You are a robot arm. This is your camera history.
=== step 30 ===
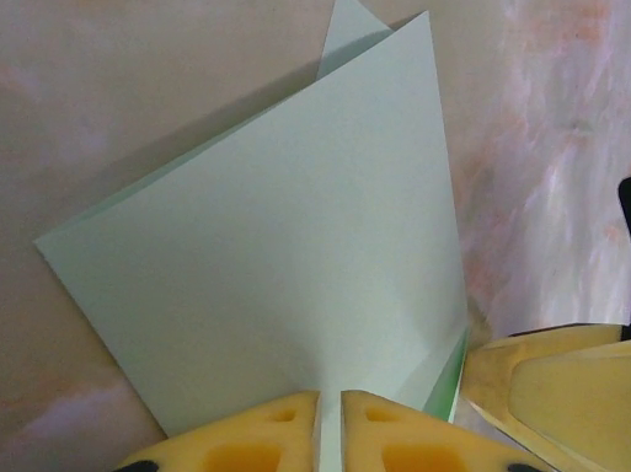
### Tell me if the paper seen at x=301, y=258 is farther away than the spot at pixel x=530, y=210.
no

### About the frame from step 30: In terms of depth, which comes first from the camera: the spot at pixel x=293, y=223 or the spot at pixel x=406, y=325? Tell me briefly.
The spot at pixel x=293, y=223, I think.

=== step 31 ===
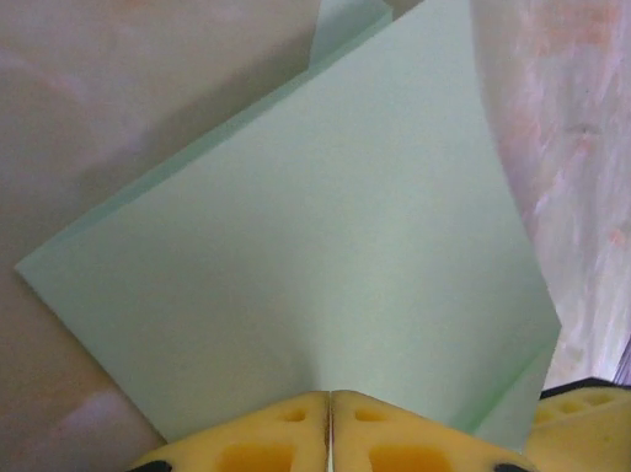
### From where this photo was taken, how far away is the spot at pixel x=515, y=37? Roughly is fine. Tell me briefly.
Maybe 15 cm.

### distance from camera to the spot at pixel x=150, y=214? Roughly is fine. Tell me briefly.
6 cm from the camera.

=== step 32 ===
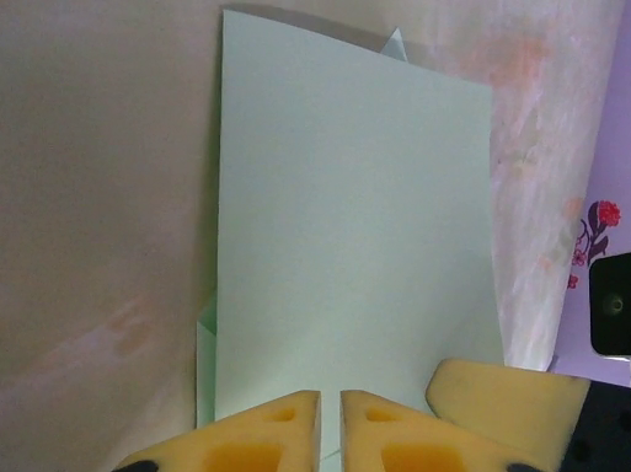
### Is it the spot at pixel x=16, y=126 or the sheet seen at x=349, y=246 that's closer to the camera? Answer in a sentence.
The spot at pixel x=16, y=126 sits closer.

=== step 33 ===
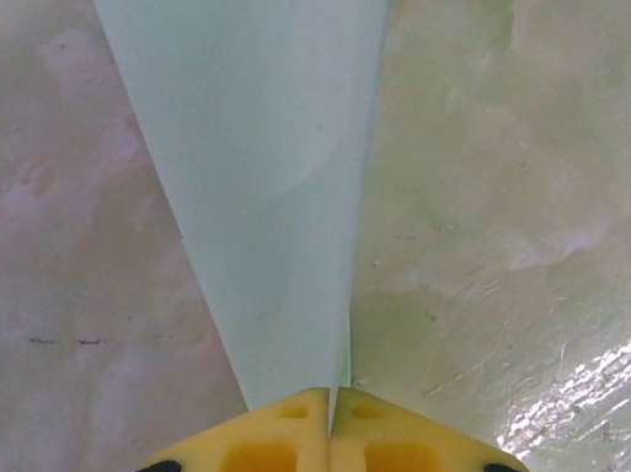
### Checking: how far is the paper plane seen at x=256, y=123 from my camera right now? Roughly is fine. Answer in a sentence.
Its depth is about 11 cm.

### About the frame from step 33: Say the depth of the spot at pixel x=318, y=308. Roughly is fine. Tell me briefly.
About 11 cm from the camera.

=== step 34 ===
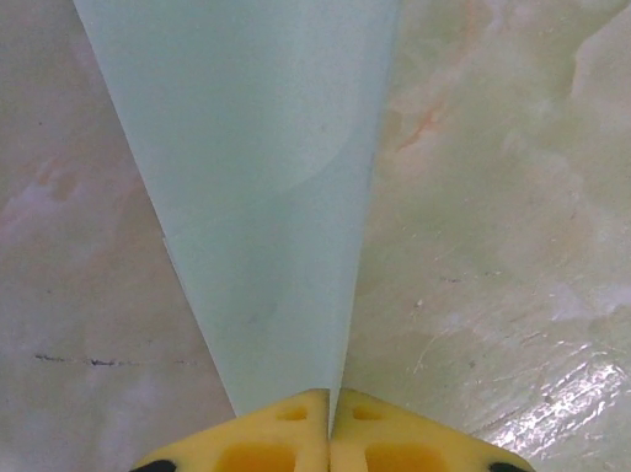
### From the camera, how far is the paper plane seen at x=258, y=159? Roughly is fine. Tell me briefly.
Roughly 11 cm.

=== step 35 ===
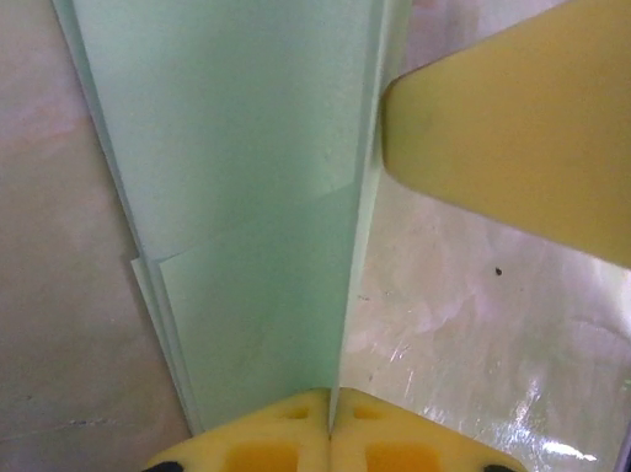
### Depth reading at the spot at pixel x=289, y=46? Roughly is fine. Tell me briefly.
Around 9 cm.

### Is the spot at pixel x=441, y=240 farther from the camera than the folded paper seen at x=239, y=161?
yes

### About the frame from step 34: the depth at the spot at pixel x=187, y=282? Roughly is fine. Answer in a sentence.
The camera is 11 cm from the spot at pixel x=187, y=282.

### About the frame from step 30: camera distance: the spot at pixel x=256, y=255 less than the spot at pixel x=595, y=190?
yes

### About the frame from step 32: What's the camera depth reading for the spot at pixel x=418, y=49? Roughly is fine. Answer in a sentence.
I'd estimate 15 cm.

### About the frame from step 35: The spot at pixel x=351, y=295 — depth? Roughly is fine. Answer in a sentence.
It's roughly 10 cm from the lens.

